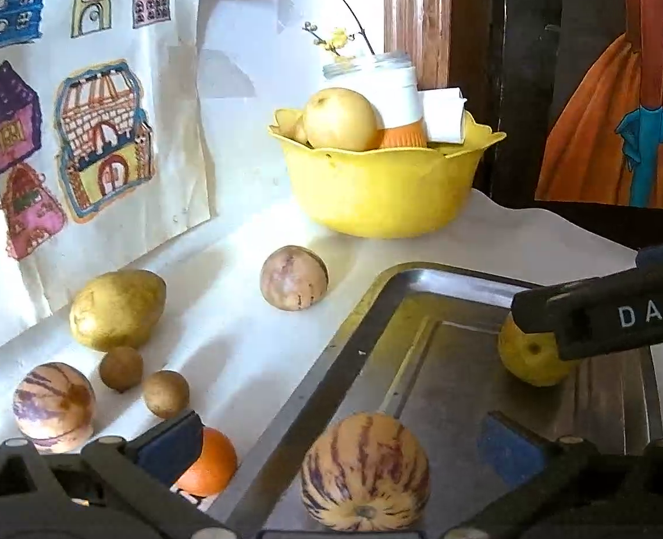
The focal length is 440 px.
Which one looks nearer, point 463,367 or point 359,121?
point 463,367

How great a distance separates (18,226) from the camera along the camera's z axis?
8.65 inches

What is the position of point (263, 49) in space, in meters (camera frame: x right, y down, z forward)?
(-0.068, -0.221, 0.387)

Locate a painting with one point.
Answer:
(639, 81)

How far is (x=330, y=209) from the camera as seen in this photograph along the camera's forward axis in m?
0.36

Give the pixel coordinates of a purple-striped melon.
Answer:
(366,474)

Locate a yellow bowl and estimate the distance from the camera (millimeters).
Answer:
(383, 186), 330 millimeters

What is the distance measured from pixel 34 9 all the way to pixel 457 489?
0.37 meters

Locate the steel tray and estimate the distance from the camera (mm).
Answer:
(371, 314), 288 mm

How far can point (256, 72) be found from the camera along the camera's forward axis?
38.9 centimetres

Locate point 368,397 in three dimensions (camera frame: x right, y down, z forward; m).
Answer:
(0.021, 0.072, 0.235)

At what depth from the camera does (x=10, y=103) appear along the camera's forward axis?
195mm

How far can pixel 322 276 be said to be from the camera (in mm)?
303

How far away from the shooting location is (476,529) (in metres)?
0.06

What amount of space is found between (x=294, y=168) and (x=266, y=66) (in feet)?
0.41

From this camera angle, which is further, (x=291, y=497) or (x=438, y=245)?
(x=438, y=245)

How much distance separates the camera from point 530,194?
0.71m

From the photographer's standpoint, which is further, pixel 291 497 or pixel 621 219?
pixel 621 219

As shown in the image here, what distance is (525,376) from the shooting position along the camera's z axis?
21.6 cm

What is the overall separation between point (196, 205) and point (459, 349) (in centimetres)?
25.3

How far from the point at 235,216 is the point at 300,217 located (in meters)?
0.07
